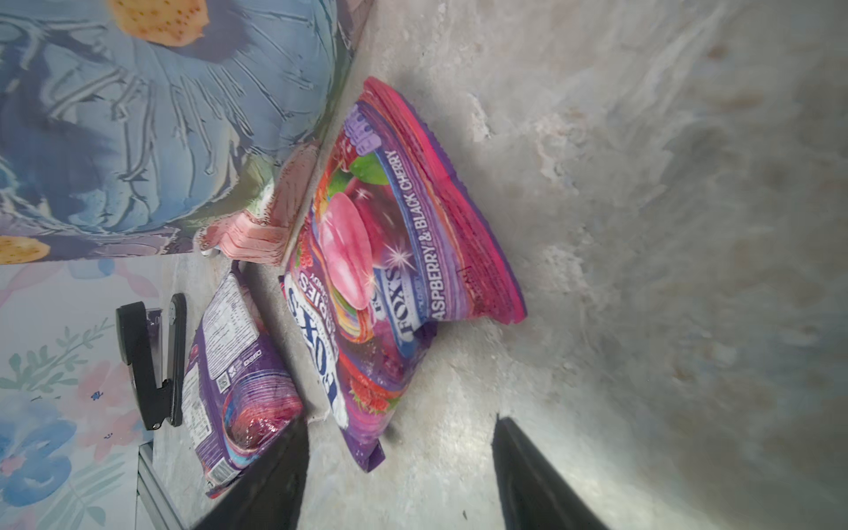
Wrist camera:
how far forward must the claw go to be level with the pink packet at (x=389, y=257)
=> 42mm.
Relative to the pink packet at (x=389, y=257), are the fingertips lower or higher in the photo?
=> Lower.
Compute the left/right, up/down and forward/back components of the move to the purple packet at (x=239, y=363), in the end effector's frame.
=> Left 122mm; down 79mm; forward 113mm.
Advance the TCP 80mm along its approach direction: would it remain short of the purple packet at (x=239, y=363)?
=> Yes.
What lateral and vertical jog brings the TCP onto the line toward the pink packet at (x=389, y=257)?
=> Left 3mm; up 39mm.
